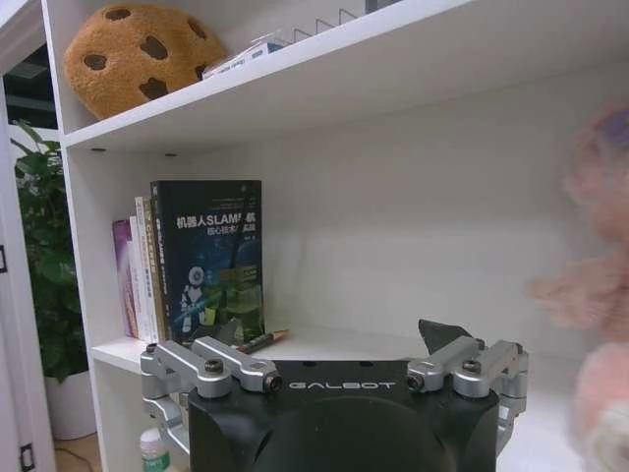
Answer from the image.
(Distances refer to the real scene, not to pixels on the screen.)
distance from the point at [282, 247] to the point at [268, 253]	1.4 in
distance from the point at [111, 67] to the point at [404, 70]	17.0 in
distance from the point at [61, 251] to the point at [297, 297]	85.7 in
the point at [61, 251] z-depth	89.9 in
nearer to lens (the point at [282, 247] / the point at [404, 70])	the point at [404, 70]
